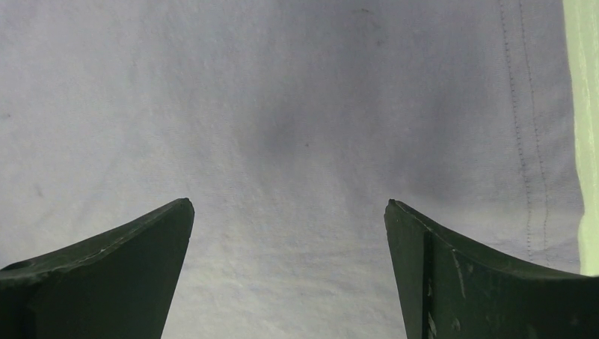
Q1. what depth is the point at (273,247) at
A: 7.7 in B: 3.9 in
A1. A

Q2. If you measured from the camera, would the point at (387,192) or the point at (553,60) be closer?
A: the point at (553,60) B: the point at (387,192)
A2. A

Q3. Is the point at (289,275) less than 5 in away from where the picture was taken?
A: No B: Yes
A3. A

